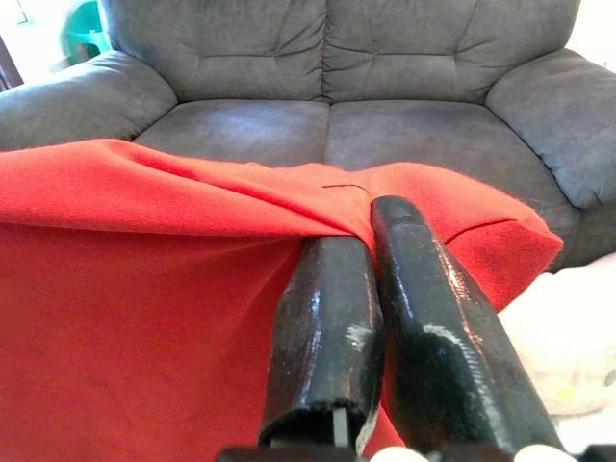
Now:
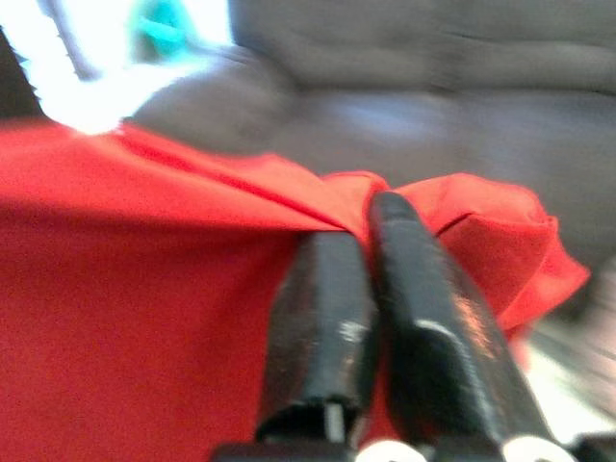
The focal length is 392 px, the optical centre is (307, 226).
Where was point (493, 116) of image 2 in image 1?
[355, 125]
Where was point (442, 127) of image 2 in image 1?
[301, 135]
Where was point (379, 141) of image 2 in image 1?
[234, 148]
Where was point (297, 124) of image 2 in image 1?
[166, 131]
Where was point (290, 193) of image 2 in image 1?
moved
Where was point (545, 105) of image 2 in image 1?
[407, 114]
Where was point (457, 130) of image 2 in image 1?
[315, 137]
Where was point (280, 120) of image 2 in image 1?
[151, 128]
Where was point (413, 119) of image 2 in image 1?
[276, 127]
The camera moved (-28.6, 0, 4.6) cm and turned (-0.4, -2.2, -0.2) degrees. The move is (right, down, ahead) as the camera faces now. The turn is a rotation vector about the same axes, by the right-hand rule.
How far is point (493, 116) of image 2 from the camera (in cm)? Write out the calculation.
Same point in image 1: (355, 125)
Lens distortion: small
Corrected for the turn = (355, 125) rotated by (0.4, 2.2, 0.2) degrees = (371, 122)
Parallax in x = 371 - 493 = -122 px
Pixels from centre = 371 - 307 = 64 px
Depth = (focal length * move right - pixels from centre * move ahead) / parallax = (392 * (-28.6) - 64 * 4.6) / (-122) = (-11211.2 - 294.4) / (-122) = -11505.6 / (-122) = 94.3 cm
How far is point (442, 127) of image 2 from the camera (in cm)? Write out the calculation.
Same point in image 1: (301, 135)
Lens distortion: small
Corrected for the turn = (301, 135) rotated by (0.4, 2.2, 0.2) degrees = (316, 132)
Parallax in x = 316 - 442 = -126 px
Pixels from centre = 316 - 307 = 9 px
Depth = (focal length * move right - pixels from centre * move ahead) / parallax = (392 * (-28.6) - 9 * 4.6) / (-126) = (-11211.2 - 41.4) / (-126) = -11252.6 / (-126) = 89.3 cm
